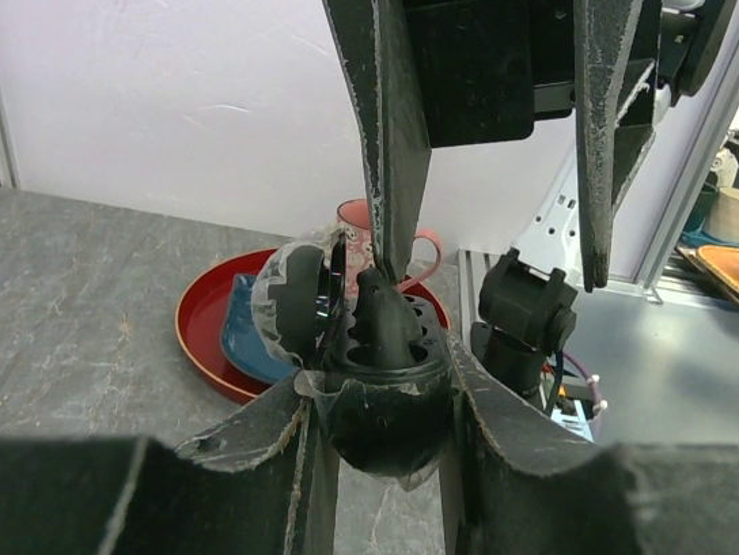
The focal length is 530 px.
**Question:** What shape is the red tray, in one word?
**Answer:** Round

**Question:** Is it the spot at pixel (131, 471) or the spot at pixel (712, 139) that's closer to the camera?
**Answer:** the spot at pixel (131, 471)

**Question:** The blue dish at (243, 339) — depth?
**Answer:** 53.5 centimetres

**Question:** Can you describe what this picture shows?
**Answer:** Dark robot gripper fingers hold a black object with holes in its top above a grey surface, while another gripper reaches in from above and a red tray with a blue dish and a pink patterned mug sits behind.

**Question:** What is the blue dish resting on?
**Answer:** A red tray

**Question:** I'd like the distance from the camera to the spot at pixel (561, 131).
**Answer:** 73.5 centimetres

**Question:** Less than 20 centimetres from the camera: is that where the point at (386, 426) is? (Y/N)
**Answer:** Y

